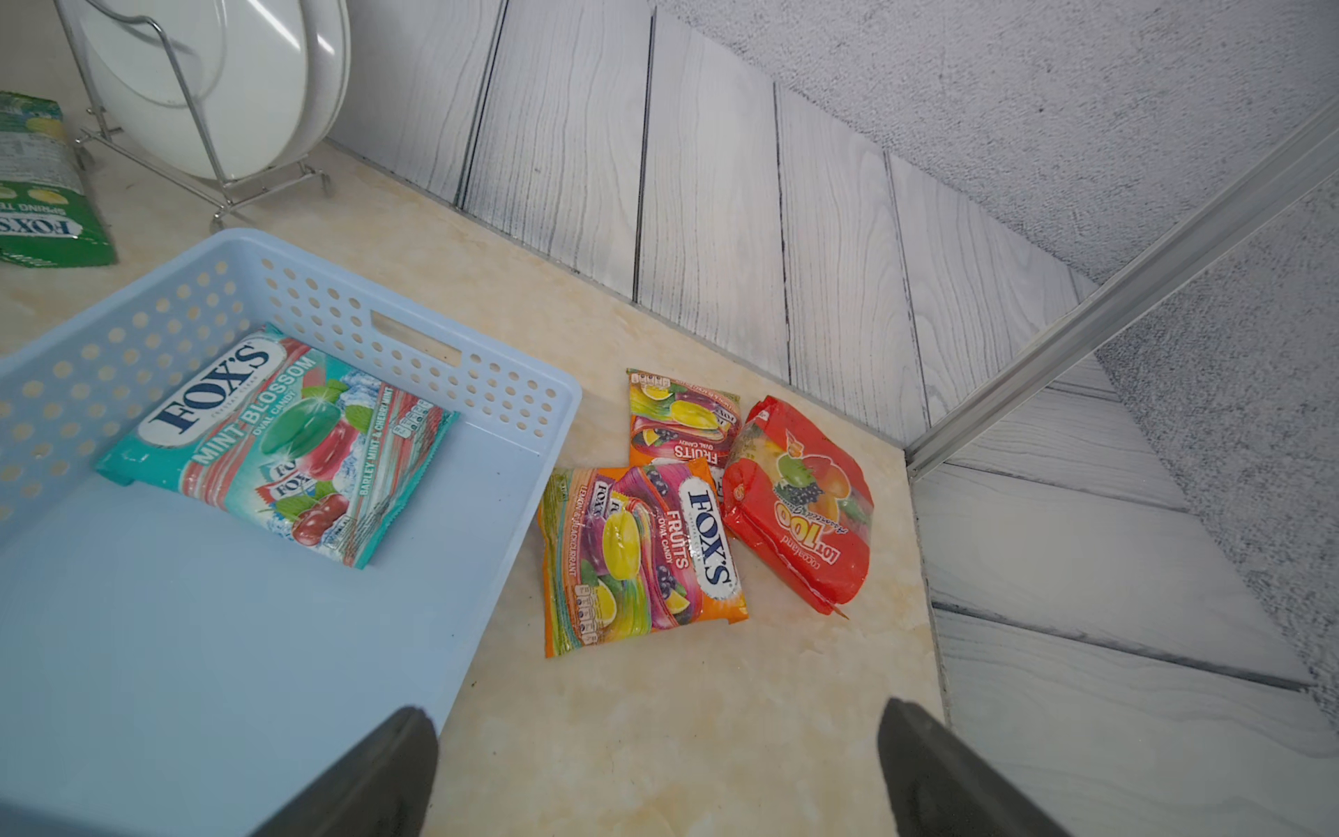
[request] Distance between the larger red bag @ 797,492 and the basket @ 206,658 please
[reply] Around 15.7 in
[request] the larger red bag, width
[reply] Around 5.8 in
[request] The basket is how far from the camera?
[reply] Around 9.7 in
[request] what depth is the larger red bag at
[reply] Around 16.1 in
